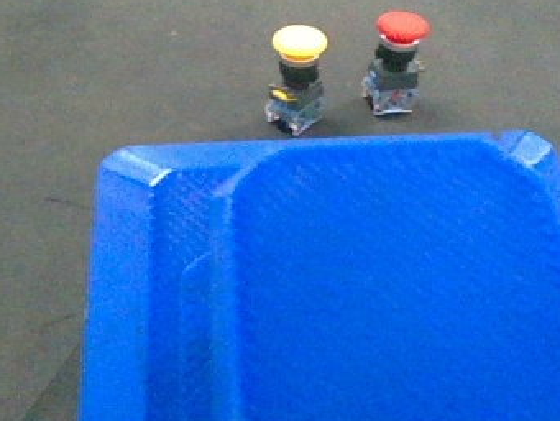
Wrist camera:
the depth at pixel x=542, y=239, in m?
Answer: 0.065 m
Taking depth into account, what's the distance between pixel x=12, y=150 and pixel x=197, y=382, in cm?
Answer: 48.1 cm
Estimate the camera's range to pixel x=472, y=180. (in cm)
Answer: 6.8 cm
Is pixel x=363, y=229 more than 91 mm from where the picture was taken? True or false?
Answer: false
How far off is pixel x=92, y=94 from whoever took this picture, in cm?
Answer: 55.6 cm
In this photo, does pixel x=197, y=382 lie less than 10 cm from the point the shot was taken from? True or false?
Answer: true
